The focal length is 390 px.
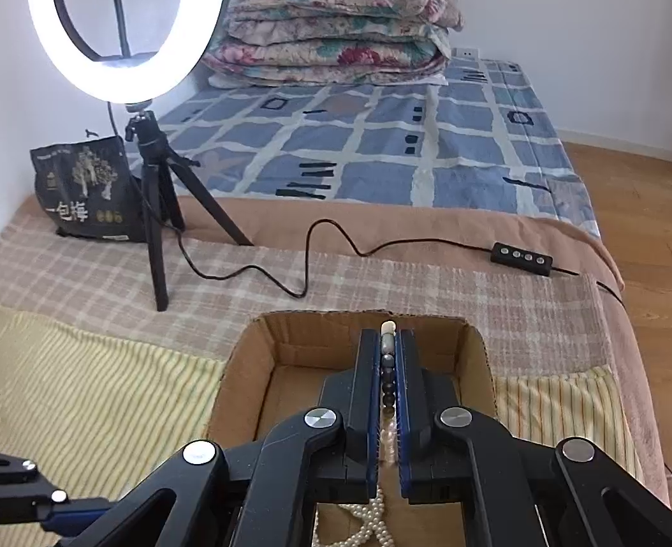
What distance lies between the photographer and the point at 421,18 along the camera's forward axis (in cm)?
76.8

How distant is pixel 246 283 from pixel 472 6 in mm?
1294

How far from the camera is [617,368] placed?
277 millimetres

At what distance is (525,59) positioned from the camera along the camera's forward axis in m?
1.159

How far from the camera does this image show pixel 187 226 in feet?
1.643

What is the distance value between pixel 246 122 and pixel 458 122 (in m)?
0.451

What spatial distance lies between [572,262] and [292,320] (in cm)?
31.0

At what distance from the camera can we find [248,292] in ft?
1.311

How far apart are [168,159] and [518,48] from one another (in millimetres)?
1328

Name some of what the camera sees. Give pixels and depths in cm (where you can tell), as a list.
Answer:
- tripod [140,173]
- black bag [86,192]: 45.7 cm

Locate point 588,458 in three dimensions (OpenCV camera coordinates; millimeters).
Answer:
(47, 37, 58)

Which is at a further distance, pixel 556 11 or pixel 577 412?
pixel 556 11

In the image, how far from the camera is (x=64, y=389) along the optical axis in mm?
316

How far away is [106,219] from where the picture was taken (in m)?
0.467

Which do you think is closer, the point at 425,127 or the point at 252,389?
the point at 252,389

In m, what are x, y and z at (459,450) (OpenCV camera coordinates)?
(0.024, 0.037, 0.072)

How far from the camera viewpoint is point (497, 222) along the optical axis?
0.444 metres

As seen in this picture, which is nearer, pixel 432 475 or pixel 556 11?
pixel 432 475
